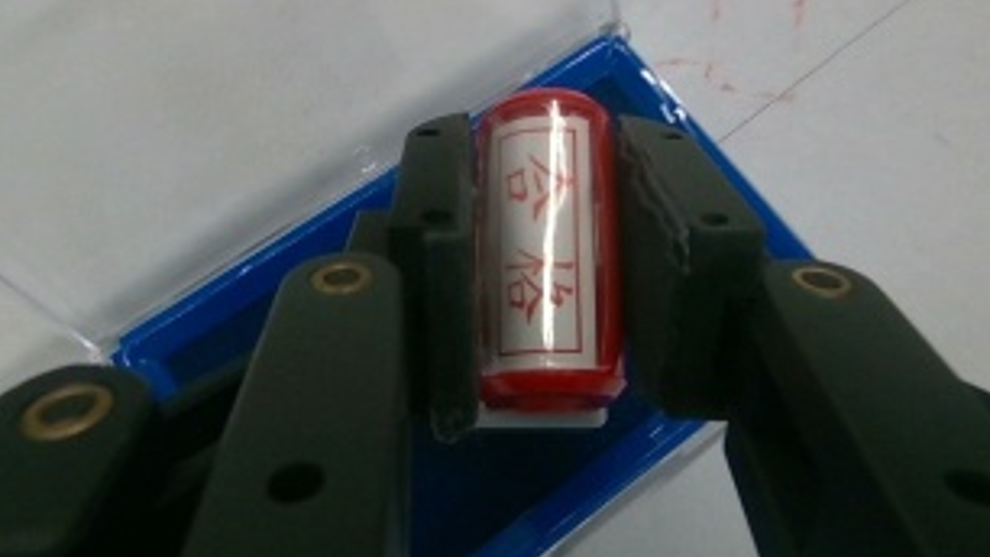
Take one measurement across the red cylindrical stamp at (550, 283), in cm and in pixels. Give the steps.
Real size ≈ 4.7 cm
Edge pixels: (550, 89), (550, 416)
Size in pixels = 416 - 89 = 327 px
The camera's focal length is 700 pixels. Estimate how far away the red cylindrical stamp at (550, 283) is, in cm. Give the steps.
Depth = focal length · real size / size in pixels = 700 · 4.7 / 327 = 10.1 cm
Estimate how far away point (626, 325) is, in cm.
10.0
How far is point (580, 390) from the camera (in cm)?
9.5
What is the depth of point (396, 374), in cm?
6.6
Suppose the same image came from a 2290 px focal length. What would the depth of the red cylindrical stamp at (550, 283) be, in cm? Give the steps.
Depth = focal length · real size / size in pixels = 2290 · 4.7 / 327 = 32.9 cm
